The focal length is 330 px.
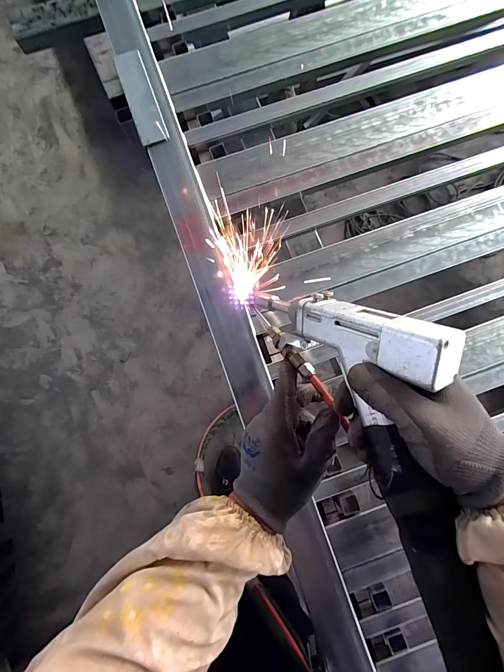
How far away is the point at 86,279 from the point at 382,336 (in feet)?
4.366

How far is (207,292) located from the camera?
0.401m

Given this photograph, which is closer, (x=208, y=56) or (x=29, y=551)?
(x=208, y=56)

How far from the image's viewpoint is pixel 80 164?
4.540 ft

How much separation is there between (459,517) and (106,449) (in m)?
1.251

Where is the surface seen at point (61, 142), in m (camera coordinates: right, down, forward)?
(-0.812, -0.824, 1.392)

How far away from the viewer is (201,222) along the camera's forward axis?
16.21 inches

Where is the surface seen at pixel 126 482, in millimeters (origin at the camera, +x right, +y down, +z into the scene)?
(-467, 549, 1221)

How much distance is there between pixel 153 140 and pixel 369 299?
113.0 centimetres

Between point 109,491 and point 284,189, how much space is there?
1.239 m

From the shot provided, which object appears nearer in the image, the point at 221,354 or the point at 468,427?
the point at 468,427

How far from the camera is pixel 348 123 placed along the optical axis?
442 millimetres

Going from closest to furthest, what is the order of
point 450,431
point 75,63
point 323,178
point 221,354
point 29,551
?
point 450,431, point 221,354, point 323,178, point 29,551, point 75,63

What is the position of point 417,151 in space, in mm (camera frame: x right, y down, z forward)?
(225, -251, 445)

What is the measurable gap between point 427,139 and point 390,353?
37.7cm

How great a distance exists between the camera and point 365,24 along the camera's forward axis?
46.4 cm

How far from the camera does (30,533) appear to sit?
121.2cm

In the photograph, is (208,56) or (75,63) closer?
(208,56)

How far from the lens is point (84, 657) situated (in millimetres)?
238

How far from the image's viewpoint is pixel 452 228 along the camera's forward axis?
43.1cm

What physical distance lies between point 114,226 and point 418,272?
1256 millimetres

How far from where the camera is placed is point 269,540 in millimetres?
296

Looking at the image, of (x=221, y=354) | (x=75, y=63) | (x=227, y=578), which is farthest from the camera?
(x=75, y=63)
